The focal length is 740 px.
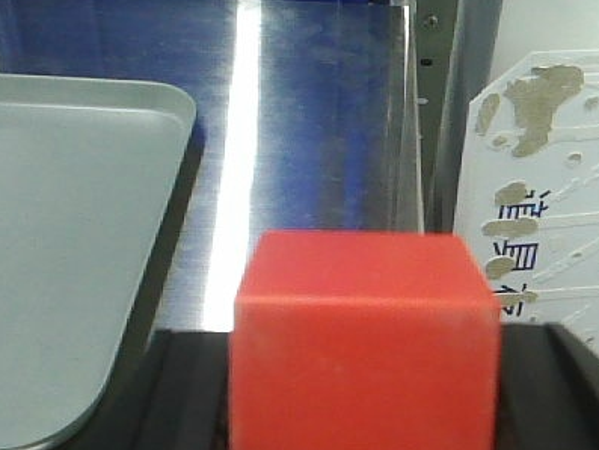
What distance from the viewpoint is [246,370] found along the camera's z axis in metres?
0.091

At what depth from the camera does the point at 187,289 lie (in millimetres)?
361

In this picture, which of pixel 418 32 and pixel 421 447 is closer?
pixel 421 447

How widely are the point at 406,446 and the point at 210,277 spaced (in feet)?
0.906

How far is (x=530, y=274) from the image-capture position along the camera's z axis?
1.019m

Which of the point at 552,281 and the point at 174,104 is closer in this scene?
the point at 174,104

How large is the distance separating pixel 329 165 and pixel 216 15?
189 millimetres

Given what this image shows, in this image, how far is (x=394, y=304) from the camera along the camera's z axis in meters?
0.088

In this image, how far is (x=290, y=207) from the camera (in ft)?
1.309

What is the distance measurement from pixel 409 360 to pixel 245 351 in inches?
0.77

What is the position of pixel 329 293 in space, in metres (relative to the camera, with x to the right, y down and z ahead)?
(0.004, 0.008, 0.089)

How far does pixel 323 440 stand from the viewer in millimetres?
95

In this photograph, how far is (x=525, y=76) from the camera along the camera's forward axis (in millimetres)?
810

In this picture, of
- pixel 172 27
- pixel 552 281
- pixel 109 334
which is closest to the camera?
pixel 109 334

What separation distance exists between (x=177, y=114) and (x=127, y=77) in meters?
0.065

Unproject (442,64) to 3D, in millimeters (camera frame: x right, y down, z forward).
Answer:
(150, -168, 764)

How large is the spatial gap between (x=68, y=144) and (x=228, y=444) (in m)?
0.364

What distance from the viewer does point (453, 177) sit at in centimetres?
91.5

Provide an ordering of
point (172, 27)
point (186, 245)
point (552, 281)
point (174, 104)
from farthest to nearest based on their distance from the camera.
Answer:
point (552, 281) → point (172, 27) → point (174, 104) → point (186, 245)

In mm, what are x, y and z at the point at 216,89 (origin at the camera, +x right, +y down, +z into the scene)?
(-53, -87, 480)

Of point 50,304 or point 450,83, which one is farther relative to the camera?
point 450,83

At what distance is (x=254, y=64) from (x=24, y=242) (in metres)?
0.199

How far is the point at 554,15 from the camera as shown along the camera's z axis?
0.769 m
